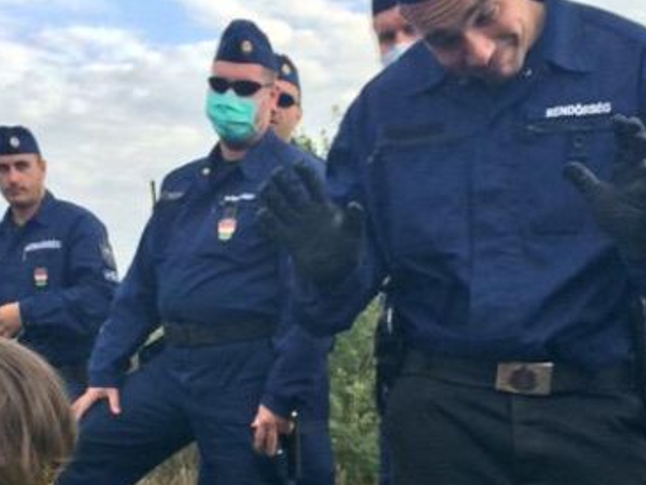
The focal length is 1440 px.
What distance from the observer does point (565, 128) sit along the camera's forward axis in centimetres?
312

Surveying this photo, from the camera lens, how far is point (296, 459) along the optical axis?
5.30 meters

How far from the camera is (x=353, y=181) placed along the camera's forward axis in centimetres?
344

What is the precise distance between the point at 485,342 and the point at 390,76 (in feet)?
2.45

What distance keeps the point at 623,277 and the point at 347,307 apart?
644 mm

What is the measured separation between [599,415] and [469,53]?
81 cm

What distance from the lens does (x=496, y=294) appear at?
3053 millimetres

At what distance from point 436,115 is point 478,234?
0.32 meters

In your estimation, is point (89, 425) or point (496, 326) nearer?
point (496, 326)

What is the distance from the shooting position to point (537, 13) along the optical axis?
3.27 meters

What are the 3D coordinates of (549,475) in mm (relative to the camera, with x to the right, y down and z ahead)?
(469, 483, 2999)

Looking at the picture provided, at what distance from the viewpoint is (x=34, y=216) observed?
732 centimetres

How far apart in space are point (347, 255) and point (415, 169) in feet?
0.84

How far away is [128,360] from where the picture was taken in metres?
5.70

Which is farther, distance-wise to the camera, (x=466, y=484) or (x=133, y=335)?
(x=133, y=335)

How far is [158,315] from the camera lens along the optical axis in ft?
19.1

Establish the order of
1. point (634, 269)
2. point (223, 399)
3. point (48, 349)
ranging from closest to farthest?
point (634, 269) < point (223, 399) < point (48, 349)

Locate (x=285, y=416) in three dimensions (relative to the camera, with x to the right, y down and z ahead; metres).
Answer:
(-0.13, 0.60, 4.93)

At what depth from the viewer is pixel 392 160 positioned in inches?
130

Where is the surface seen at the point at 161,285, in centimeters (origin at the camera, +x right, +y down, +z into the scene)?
(-63, 17, 559)

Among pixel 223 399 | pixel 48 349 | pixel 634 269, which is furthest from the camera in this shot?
pixel 48 349

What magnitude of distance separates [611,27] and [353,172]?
688 millimetres

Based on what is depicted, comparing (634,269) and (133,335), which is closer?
(634,269)
